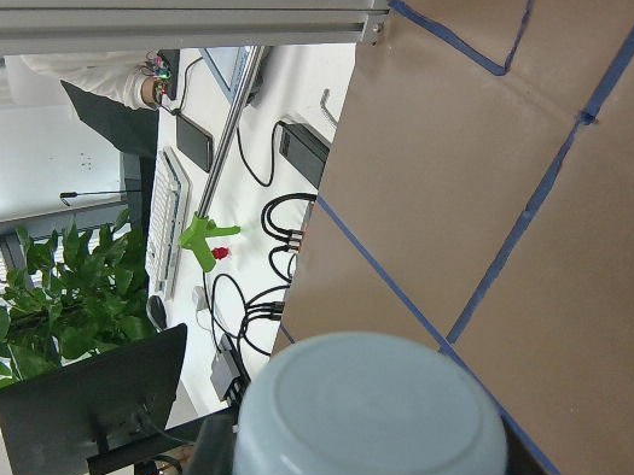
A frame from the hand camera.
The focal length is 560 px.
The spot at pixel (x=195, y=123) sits 111.0 cm from the camera.
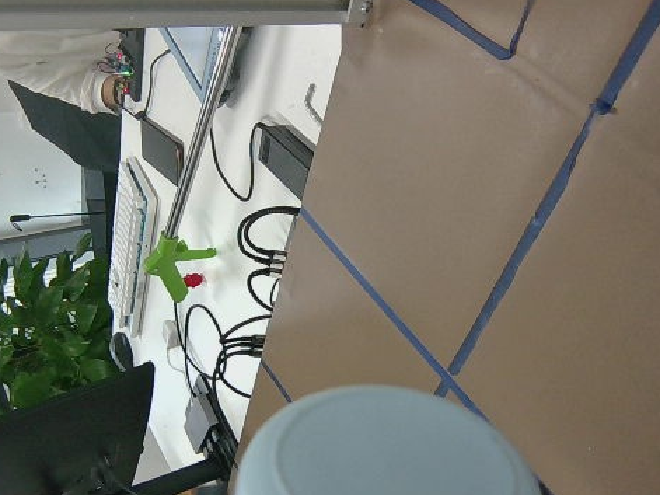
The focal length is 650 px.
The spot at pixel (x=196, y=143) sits 84.5 cm from the camera.
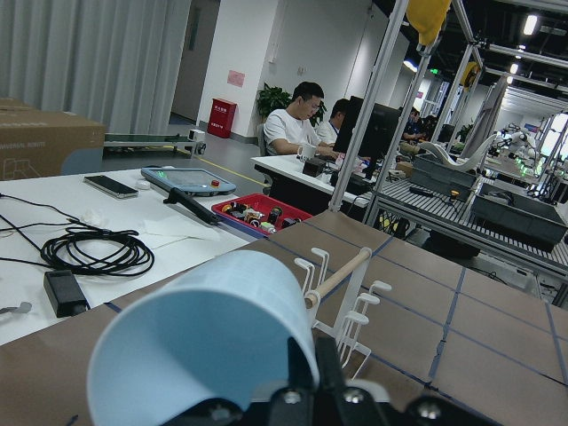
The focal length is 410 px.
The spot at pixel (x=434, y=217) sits 181.1 cm from the camera.
